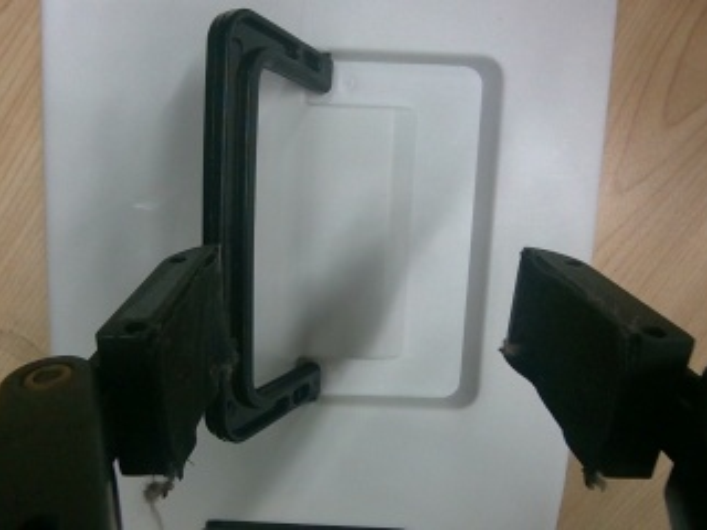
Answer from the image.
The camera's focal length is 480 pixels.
The point at x=354, y=188 — depth?
A. 6.0 in B. 9.2 in C. 3.9 in D. 2.6 in
Answer:
A
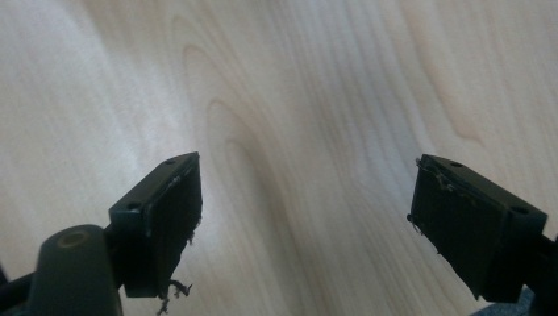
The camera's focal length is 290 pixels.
The point at x=431, y=148 — depth?
A. 6.2 in B. 9.1 in C. 4.2 in D. 2.9 in
Answer:
A
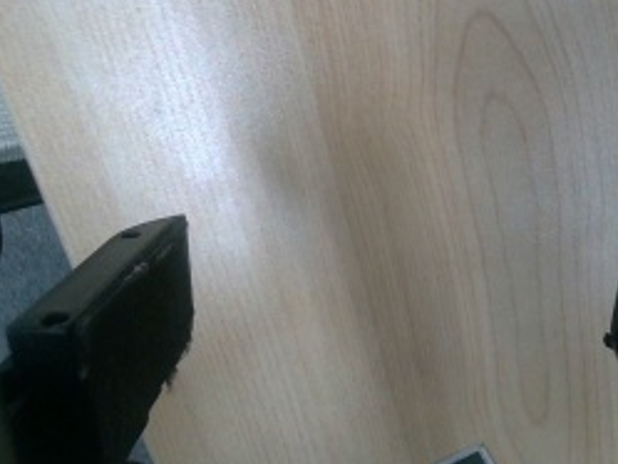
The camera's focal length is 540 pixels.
The point at x=480, y=55 — depth?
A. 1.0 in B. 1.7 in C. 5.4 in D. 3.0 in
Answer:
C
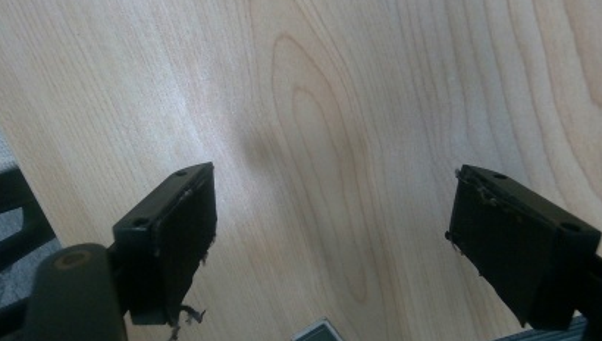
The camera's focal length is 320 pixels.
The point at x=49, y=231 — depth?
A. 14.4 in B. 51.3 in C. 27.2 in
Answer:
A
